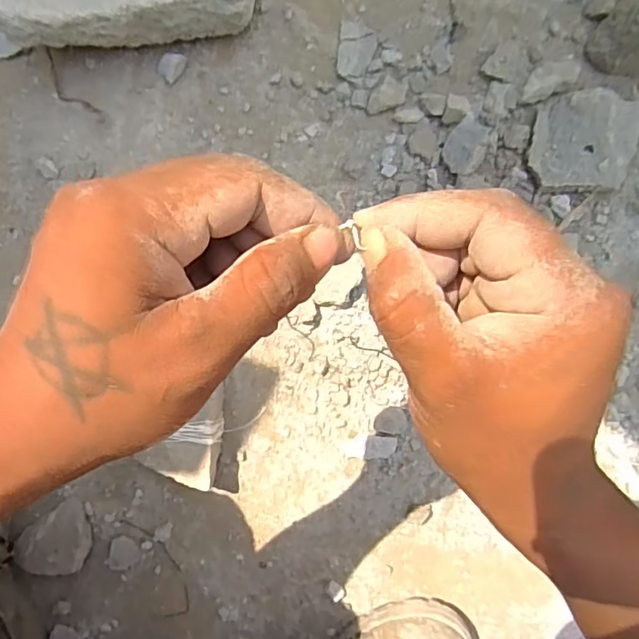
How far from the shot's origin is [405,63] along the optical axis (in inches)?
20.90

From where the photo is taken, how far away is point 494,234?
0.173 metres

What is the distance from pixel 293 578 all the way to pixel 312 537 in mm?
43

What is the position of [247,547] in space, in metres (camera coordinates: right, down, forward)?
(-0.071, 0.221, 0.514)

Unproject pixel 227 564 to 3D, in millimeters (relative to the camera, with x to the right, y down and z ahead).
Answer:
(-91, 238, 513)

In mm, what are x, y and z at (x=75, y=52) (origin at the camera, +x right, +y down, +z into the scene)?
(-229, -246, 514)

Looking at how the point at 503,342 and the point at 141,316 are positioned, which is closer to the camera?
the point at 141,316

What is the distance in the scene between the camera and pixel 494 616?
0.527 meters

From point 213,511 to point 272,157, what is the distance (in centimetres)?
33.9

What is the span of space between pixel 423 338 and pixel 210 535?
1.379 ft

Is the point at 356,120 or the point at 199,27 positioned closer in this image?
the point at 199,27

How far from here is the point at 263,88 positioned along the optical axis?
1.717 feet

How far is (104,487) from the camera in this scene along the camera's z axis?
1.660 feet

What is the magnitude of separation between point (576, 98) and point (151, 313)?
1.570 ft

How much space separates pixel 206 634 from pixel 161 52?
55.4 centimetres

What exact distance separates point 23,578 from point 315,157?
49.0cm

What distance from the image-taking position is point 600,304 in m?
0.166

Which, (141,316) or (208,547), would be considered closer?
(141,316)

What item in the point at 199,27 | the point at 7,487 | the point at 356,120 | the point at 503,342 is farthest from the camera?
the point at 356,120

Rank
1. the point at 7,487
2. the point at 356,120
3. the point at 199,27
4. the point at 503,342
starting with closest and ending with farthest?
the point at 7,487
the point at 503,342
the point at 199,27
the point at 356,120

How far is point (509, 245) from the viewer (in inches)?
6.72

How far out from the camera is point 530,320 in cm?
17.1

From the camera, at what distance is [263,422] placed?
1.691 feet
